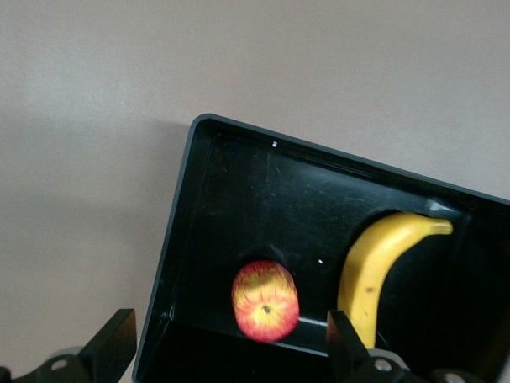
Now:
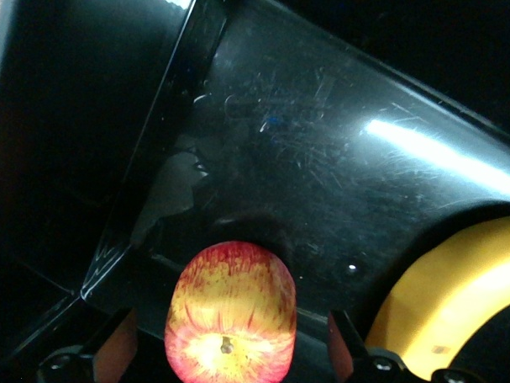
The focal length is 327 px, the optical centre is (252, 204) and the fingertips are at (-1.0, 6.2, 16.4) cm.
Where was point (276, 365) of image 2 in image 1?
[292, 313]
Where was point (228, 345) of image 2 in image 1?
[267, 309]
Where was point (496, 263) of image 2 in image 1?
[388, 235]
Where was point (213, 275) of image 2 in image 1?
[251, 279]
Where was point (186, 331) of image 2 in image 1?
[246, 306]
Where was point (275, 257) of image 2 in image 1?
[278, 264]
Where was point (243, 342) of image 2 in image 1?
[274, 306]
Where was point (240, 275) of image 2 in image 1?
[265, 275]
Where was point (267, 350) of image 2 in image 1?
[286, 307]
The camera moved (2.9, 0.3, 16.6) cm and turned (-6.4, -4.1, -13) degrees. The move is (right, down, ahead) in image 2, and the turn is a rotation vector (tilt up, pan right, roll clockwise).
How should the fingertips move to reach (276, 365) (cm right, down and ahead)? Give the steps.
In image 1: (292, 313)
Lens distortion: small
Without the rotation = (292, 313) rotated by (6.4, 4.1, 13) degrees = (293, 283)
Shift in y = 283 - 365 = -82 px
Pixels from centre = 283 - 204 = 79 px
Depth = (focal length * move down - pixels from centre * move ahead) / shift = (327 * 0.3 - 79 * 16.6) / (-82) = (98.1 - 1311.4) / (-82) = -1213.3 / (-82) = 14.8 cm
Right of the camera = (x - centre x) * depth / focal length = (276 - 252) * 14.8 / 327 = 1.1 cm
Down from the camera = (y - centre y) * depth / focal length = (365 - 204) * 14.8 / 327 = 7.3 cm
Offset = (right, down, depth) - fingertips = (1.1, 7.3, 14.8) - (-1.0, 6.2, 16.4) = (2.1, 1.1, -1.6) cm
Would the fingertips close on that exact spot? maybe
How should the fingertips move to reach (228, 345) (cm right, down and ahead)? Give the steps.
In image 1: (267, 309)
Lens distortion: small
Without the rotation = (267, 309) rotated by (6.4, 4.1, 13) degrees = (270, 274)
Shift in y = 274 - 345 = -71 px
Pixels from centre = 274 - 204 = 70 px
Depth = (focal length * move down - pixels from centre * move ahead) / shift = (327 * 0.3 - 70 * 16.6) / (-71) = (98.1 - 1162) / (-71) = -1063.9 / (-71) = 15.0 cm
Right of the camera = (x - centre x) * depth / focal length = (228 - 252) * 15.0 / 327 = -1.1 cm
Down from the camera = (y - centre y) * depth / focal length = (345 - 204) * 15.0 / 327 = 6.5 cm
Offset = (right, down, depth) - fingertips = (-1.1, 6.5, 15.0) - (-1.0, 6.2, 16.4) = (-0.1, 0.3, -1.4) cm
Would the fingertips close on that exact spot? yes
